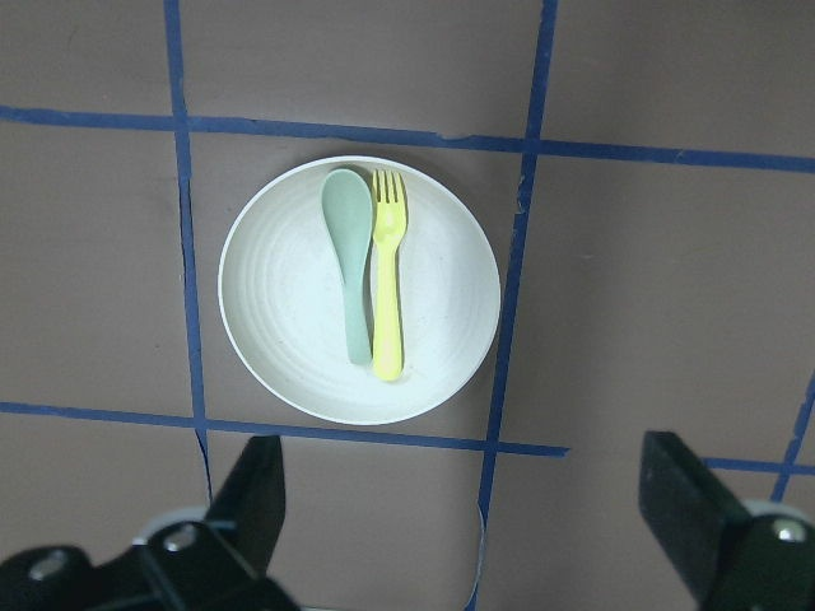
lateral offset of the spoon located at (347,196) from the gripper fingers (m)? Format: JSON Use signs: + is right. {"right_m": -0.065}
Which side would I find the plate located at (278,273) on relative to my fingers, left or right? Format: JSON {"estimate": "left"}
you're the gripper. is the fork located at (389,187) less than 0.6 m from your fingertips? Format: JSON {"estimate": true}
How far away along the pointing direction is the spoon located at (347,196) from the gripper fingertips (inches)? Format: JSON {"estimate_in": 10.2}
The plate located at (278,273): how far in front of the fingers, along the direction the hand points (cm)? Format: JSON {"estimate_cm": 28.8}
